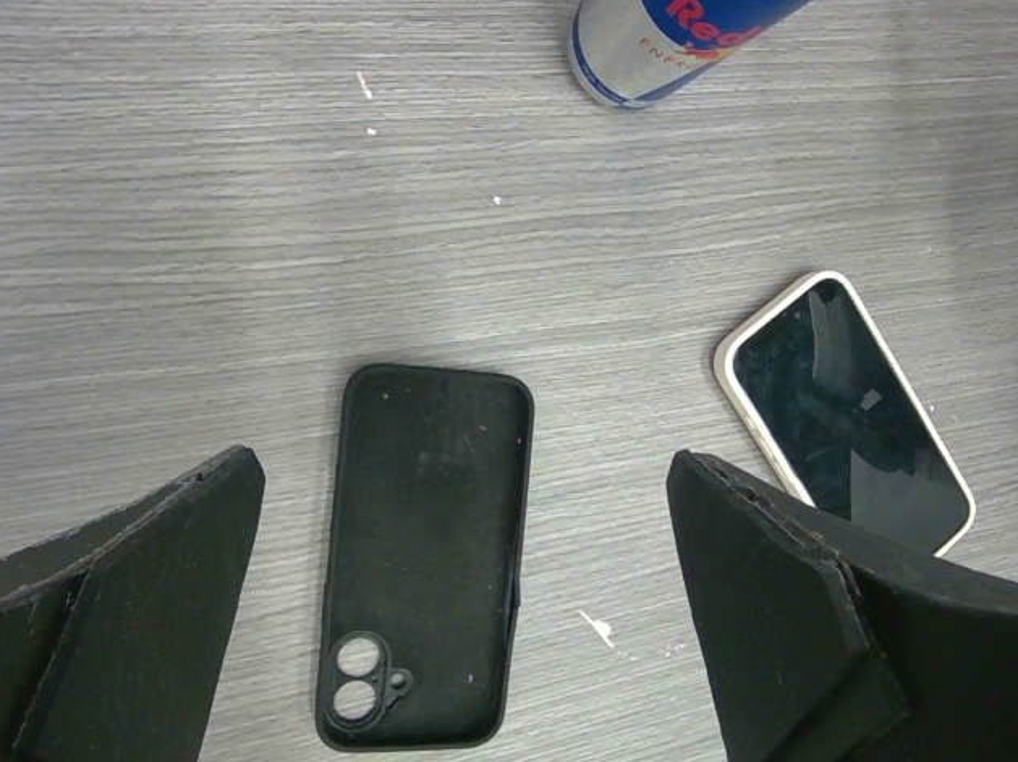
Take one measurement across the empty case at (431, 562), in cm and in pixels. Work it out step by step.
Actual span ≈ 7.8 cm
Edges: (326, 553), (520, 570)
Span in pixels = √((520 - 326)² + (570 - 553)²) = 195 px
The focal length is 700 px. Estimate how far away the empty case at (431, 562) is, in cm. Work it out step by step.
Distance from the camera = focal length × actual span / span in pixels = 700 × 7.8 / 195 = 28.0 cm
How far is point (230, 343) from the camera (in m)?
0.26
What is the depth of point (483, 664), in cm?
28.7
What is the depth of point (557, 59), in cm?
28.9
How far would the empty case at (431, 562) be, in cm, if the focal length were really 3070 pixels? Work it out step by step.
Distance from the camera = focal length × actual span / span in pixels = 3070 × 7.8 / 195 = 122.8 cm
